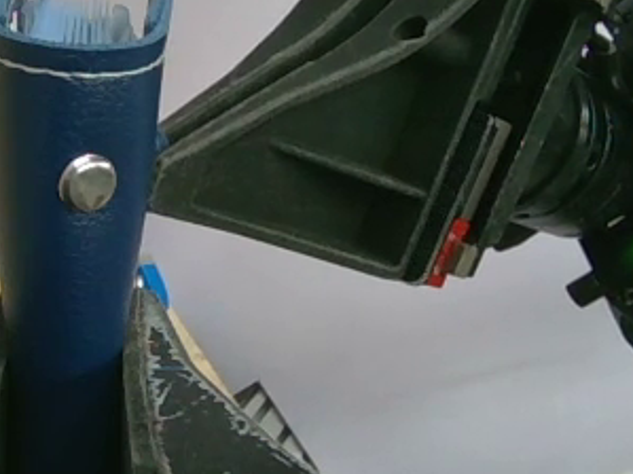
The z-distance from the camera to the surface at 250,369 is 0.864 meters.
Measured from the camera, the closer of the surface at 242,30 and the surface at 272,51 is the surface at 272,51.
The distance from the surface at 250,369 to the surface at 81,85 is 0.784 meters.
Between the surface at 20,168 and the surface at 557,180, the one that comes first in depth is the surface at 20,168.
Along the camera's viewing axis, the surface at 161,206 is 0.209 meters out.
Looking through the camera, the surface at 81,85 is about 0.093 meters away.
